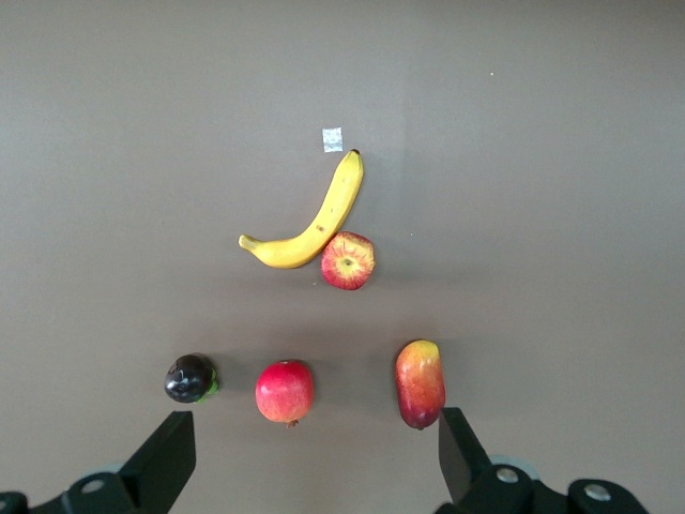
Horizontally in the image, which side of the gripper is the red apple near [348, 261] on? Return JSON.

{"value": "right"}

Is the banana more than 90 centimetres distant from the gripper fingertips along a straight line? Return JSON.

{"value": false}

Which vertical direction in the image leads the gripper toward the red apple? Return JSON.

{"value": "up"}

